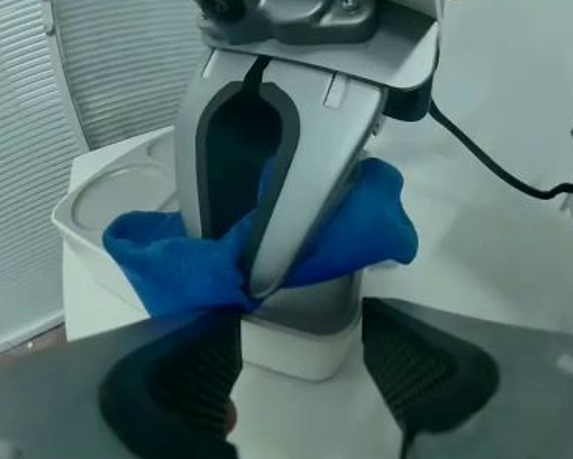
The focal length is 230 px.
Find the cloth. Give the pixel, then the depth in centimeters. [180, 261], 10.8 cm
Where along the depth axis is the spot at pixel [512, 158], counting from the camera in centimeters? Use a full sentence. The distance between the camera and the spot at pixel [512, 158] comes out to 42.9 cm.
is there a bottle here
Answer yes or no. no
